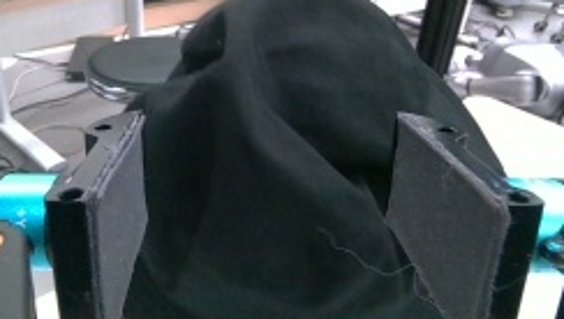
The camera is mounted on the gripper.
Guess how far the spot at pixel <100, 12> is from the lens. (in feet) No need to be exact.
6

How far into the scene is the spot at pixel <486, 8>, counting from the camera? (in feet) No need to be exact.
12

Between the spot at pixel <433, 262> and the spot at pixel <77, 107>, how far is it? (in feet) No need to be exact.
7

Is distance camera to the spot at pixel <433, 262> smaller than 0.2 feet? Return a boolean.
False

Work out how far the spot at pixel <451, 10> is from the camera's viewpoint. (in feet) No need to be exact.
5

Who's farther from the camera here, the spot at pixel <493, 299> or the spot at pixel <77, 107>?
spot at pixel <77, 107>

